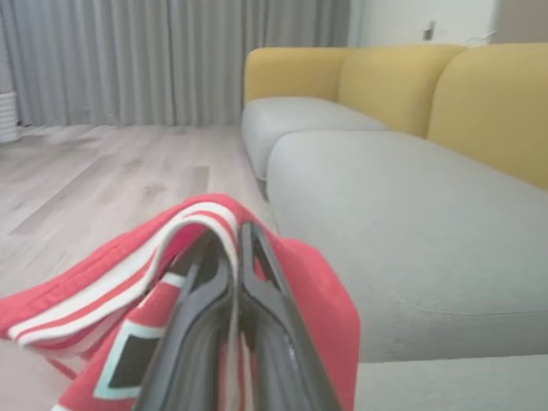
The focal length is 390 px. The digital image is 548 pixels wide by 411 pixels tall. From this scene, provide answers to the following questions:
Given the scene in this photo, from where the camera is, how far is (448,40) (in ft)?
6.453

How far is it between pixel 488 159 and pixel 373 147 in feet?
1.114

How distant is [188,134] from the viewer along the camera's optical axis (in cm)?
308.7

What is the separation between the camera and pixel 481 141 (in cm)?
123.5

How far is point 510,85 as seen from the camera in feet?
3.674

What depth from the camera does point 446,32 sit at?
1.982 metres

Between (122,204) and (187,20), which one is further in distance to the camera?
(187,20)

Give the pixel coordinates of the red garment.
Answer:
(99, 288)

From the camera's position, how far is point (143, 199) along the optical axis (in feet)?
5.658

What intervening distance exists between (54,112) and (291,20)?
7.513 feet

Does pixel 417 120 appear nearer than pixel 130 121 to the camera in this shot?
Yes

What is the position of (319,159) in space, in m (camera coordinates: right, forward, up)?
(0.125, 1.096, 0.129)

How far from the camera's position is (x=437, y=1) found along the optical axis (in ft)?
6.773

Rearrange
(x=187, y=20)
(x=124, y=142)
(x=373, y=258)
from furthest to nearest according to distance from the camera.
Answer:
(x=187, y=20)
(x=124, y=142)
(x=373, y=258)

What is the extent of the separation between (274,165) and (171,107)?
243.3cm

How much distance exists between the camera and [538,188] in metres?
0.933

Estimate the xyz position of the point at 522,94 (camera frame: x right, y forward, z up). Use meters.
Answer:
(0.655, 1.073, 0.294)

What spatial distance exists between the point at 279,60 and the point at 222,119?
1.111 metres
